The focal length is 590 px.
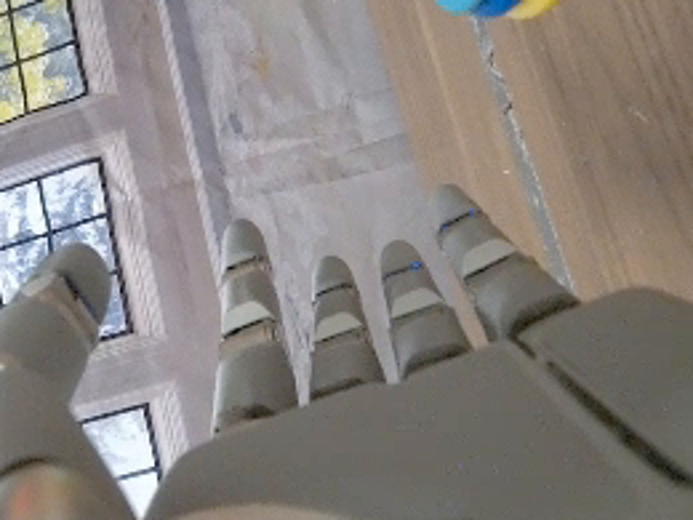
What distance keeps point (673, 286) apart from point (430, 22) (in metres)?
0.230

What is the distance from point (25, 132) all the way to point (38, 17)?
0.378 ft

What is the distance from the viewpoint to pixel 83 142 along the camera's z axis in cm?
56.7

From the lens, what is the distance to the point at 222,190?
56.0 cm

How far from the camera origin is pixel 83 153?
22.26 inches

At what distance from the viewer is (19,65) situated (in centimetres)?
57.5

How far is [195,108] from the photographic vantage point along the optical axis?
56.9 centimetres

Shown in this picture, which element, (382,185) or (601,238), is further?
(382,185)

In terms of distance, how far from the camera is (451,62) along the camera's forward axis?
0.363 m

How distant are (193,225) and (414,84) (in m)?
0.236

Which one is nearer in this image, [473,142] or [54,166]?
[473,142]

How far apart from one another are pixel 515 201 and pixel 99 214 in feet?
1.335

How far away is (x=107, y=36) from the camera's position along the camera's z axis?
577 mm

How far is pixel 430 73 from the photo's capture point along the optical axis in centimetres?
41.3

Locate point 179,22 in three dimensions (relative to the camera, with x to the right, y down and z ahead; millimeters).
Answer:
(-172, -222, 579)

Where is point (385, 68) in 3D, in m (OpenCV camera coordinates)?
(0.032, -0.165, 0.562)

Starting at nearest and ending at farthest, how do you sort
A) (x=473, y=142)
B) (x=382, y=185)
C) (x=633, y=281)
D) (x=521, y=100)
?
1. (x=633, y=281)
2. (x=521, y=100)
3. (x=473, y=142)
4. (x=382, y=185)

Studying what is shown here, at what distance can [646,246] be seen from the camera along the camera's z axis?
0.704ft

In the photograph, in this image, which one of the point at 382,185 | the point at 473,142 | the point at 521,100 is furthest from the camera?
the point at 382,185

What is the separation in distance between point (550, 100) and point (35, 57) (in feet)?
1.765

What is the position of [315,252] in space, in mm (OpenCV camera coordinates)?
(-32, -7, 553)

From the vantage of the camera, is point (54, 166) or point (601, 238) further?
point (54, 166)

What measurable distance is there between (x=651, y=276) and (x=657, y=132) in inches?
1.96
